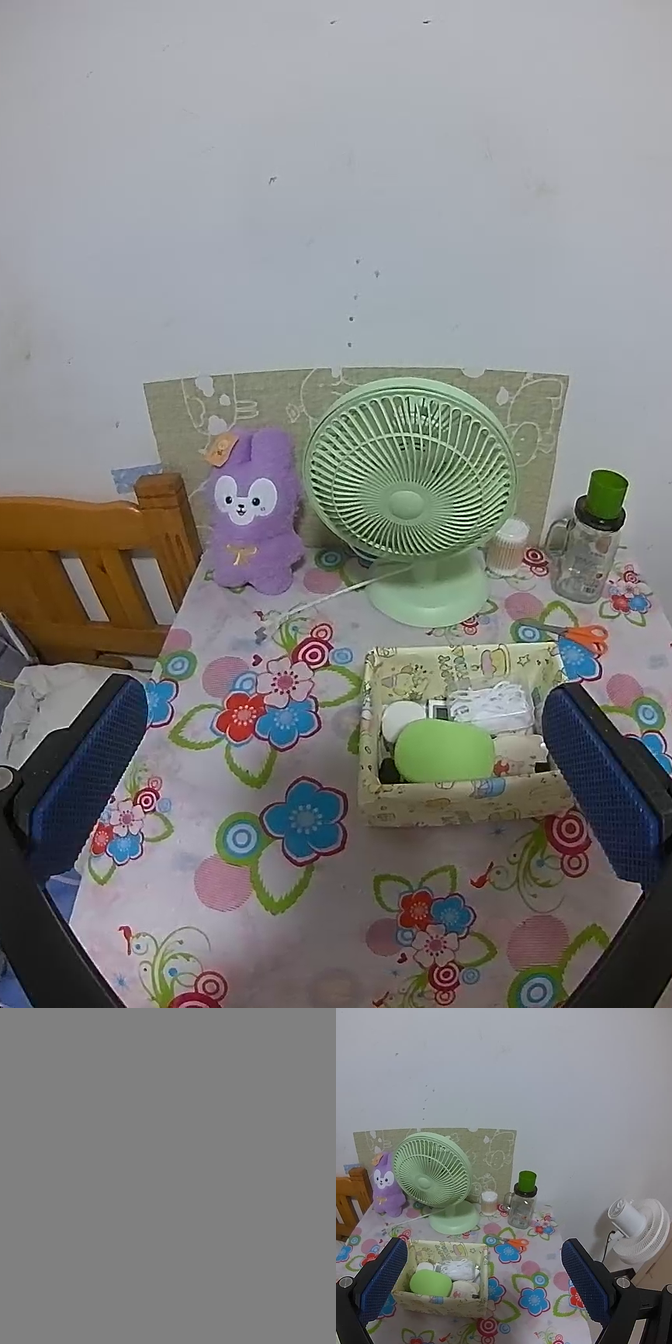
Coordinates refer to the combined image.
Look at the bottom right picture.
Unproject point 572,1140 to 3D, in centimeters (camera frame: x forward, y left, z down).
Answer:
(67.7, -24.6, -12.6)

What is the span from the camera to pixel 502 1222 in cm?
66.9

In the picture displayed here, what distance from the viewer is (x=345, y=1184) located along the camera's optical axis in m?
0.632

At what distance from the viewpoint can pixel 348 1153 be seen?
612 millimetres

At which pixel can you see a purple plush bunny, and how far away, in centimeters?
(386, 1186), 59.3 centimeters

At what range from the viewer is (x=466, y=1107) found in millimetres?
595

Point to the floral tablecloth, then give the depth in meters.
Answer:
(518, 1334), 0.335 meters

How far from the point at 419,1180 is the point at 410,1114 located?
27.0cm

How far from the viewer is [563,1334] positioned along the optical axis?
335 mm

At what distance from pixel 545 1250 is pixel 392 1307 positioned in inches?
18.04

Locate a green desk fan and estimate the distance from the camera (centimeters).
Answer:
(433, 1180), 45.0 centimeters

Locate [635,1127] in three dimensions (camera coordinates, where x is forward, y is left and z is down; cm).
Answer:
(66.4, -53.4, -19.9)

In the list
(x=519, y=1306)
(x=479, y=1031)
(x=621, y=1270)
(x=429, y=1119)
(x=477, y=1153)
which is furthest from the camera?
(x=621, y=1270)

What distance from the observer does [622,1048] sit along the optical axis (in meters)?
0.511

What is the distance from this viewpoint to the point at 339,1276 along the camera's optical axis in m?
0.366

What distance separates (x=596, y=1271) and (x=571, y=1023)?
685mm

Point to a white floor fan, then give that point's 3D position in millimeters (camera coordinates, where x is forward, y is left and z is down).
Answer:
(640, 1229), at (642, -554, 204)

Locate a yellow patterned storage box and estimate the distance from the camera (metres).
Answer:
(439, 1302), 0.311 metres

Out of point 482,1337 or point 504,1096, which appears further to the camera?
point 504,1096

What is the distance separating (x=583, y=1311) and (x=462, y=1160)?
1.583 feet

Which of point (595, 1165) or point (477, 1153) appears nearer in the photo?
point (477, 1153)

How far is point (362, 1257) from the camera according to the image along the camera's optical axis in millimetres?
451

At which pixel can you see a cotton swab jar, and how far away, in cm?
(488, 1203), 67.0 cm
